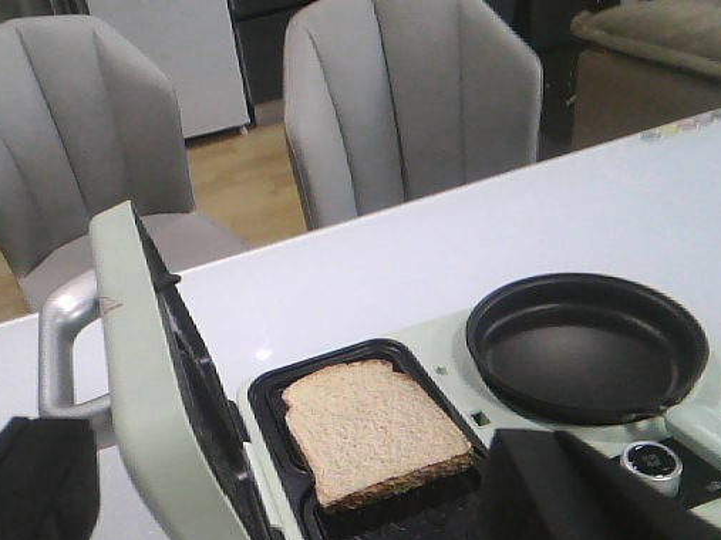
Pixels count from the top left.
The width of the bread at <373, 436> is 10.1 centimeters.
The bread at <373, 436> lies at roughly 47.6 centimeters from the camera.
